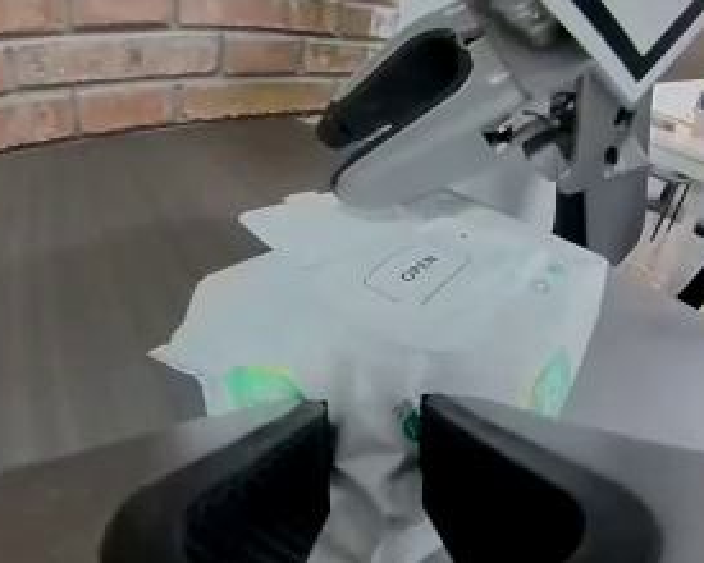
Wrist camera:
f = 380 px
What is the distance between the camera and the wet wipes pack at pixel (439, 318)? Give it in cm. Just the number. 13.4
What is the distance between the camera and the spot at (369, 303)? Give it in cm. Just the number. 13.7
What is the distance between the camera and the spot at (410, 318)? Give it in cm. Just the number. 13.3
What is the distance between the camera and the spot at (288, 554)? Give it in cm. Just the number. 8.4
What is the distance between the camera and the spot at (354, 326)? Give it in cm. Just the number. 13.1
